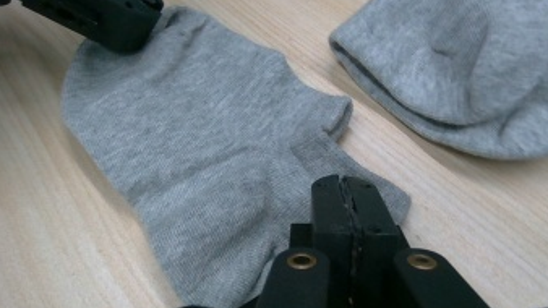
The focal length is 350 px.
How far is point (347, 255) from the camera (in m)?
0.074
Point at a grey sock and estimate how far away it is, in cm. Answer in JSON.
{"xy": [206, 133], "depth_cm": 11.5}
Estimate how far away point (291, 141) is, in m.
0.112
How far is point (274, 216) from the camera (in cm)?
9.9
